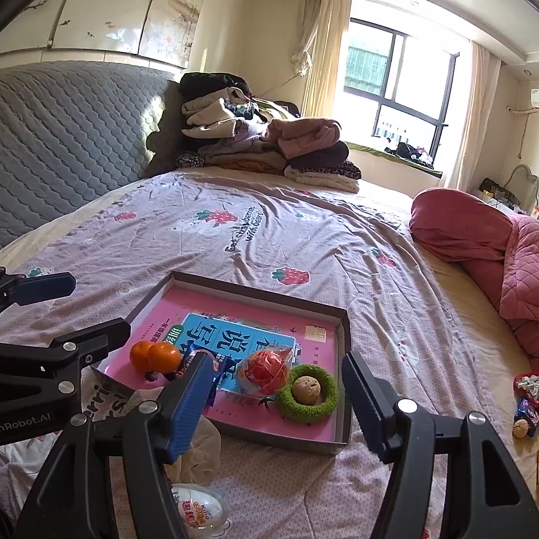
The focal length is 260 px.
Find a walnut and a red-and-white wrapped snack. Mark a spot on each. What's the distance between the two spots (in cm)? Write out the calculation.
Walnut: pixel (307, 392), depth ≈ 26.7 cm
Red-and-white wrapped snack: pixel (265, 368), depth ≈ 24.3 cm
Offset in the image plane ≈ 5.8 cm
Depth offset = 26.7 - 24.3 = 2.4 cm
Distance = √(offset in the image plane² + depth offset²) = √(5.8² + 2.4²) = 6.3 cm
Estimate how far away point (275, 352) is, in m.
0.260
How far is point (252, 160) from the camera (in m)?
1.179
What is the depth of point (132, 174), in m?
0.908
